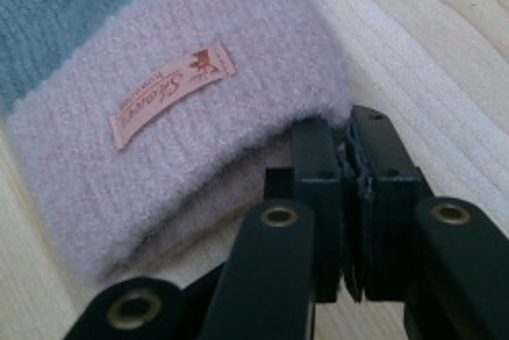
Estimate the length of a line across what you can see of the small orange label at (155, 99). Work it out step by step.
Real span ≈ 3.5 cm
Edges: (112, 129), (225, 53)
Span in pixels = √((225 − 112)² + (129 − 53)²) = 136 px
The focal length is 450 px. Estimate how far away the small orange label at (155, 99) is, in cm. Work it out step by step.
Depth = focal length × real span / span in pixels = 450 × 3.5 / 136 = 11.6 cm
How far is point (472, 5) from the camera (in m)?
0.154
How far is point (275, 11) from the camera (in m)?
0.118
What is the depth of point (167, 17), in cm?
12.9
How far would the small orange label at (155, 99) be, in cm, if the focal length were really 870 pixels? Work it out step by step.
Depth = focal length × real span / span in pixels = 870 × 3.5 / 136 = 22.4 cm
